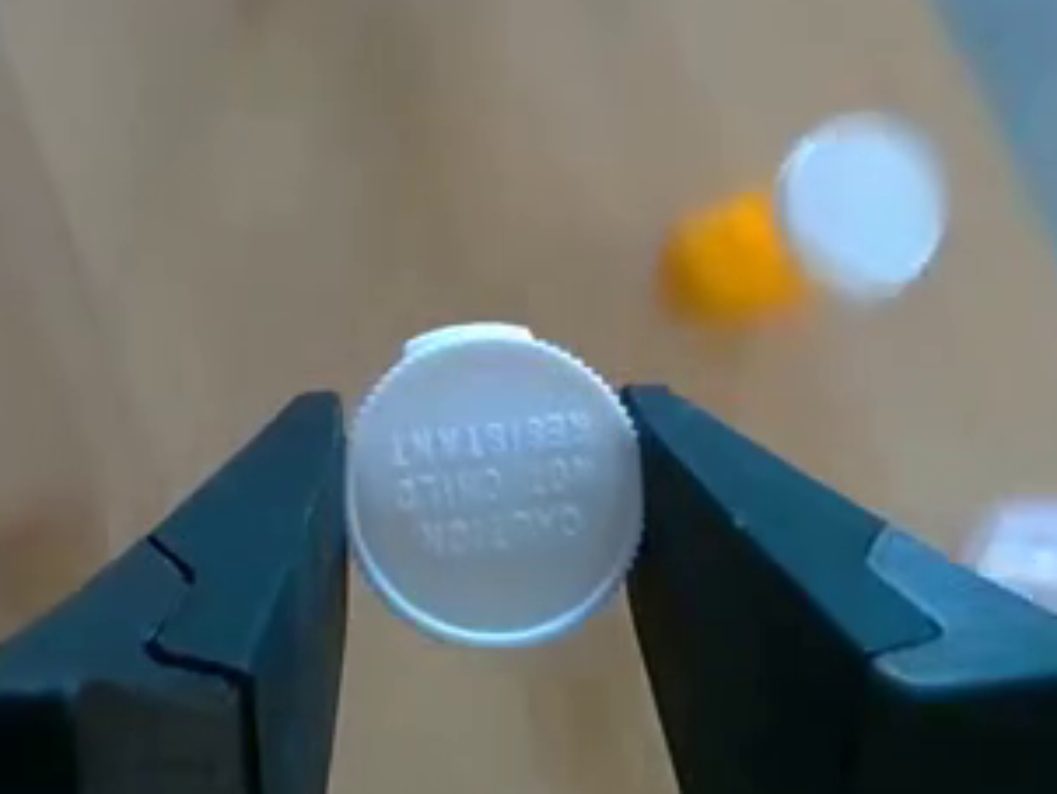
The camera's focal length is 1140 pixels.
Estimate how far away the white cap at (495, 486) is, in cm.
9.3
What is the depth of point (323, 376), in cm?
22.3
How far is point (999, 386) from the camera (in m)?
0.236
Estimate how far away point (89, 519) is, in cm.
35.0
